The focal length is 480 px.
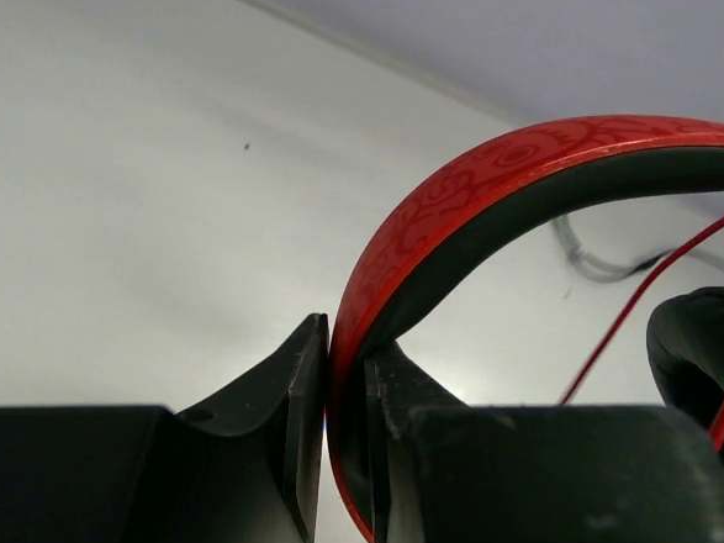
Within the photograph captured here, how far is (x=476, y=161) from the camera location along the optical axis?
10.8cm

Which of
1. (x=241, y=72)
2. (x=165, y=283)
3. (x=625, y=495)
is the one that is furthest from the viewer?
(x=241, y=72)

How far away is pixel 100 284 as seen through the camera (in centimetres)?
33.6

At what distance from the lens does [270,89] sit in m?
0.452

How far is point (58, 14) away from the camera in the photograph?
401mm

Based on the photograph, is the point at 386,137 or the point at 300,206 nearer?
the point at 300,206

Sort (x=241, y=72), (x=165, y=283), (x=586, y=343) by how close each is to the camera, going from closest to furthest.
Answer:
(x=165, y=283) → (x=241, y=72) → (x=586, y=343)

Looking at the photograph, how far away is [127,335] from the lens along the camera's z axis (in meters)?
0.331

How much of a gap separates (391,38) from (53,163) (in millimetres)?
344

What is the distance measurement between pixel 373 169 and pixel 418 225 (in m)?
0.365

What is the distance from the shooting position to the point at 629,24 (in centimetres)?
44.4

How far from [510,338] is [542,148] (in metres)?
0.371

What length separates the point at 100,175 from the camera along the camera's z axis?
1.194 feet

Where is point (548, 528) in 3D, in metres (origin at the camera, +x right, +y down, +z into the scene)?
(0.011, 0.015, 0.029)

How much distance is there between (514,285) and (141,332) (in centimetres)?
33.4

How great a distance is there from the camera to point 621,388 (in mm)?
472

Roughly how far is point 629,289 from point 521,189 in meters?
0.508

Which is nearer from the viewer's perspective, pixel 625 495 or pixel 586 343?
pixel 625 495

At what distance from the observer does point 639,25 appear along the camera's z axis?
443 mm

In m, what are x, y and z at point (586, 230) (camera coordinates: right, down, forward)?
(0.251, -0.046, 0.537)

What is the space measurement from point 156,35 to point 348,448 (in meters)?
0.439

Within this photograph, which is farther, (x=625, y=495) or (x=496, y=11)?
(x=496, y=11)

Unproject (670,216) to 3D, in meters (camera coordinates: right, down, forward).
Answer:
(0.390, -0.069, 0.604)
